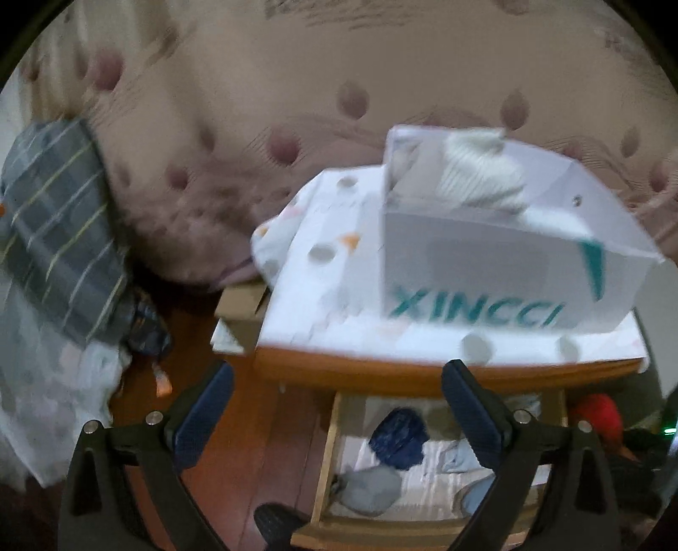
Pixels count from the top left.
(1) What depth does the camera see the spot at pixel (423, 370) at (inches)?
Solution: 7.7 inches.
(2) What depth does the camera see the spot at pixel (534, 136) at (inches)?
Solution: 12.8 inches.
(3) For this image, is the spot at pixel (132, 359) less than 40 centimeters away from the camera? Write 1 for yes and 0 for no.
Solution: 0
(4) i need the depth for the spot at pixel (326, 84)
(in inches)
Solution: 13.9 inches.
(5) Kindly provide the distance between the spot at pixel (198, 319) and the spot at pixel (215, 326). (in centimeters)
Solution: 9.5 centimeters.
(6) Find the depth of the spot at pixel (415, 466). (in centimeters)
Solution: 31.3 centimeters.
